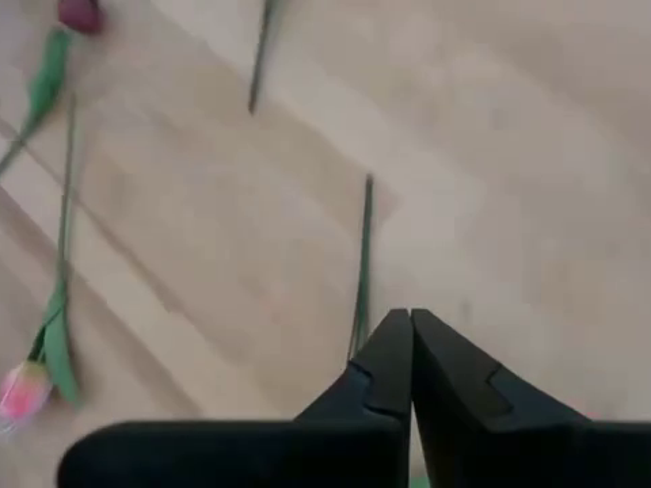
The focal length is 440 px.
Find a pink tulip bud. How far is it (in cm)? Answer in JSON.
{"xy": [25, 388], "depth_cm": 35.5}
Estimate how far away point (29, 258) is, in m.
0.411
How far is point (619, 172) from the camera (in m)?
0.337
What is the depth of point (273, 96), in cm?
40.1
